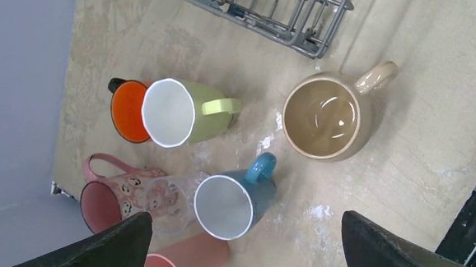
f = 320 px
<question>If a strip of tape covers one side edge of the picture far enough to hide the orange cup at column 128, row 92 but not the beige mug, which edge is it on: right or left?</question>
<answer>Left</answer>
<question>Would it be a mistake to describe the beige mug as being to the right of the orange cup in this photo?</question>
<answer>No</answer>
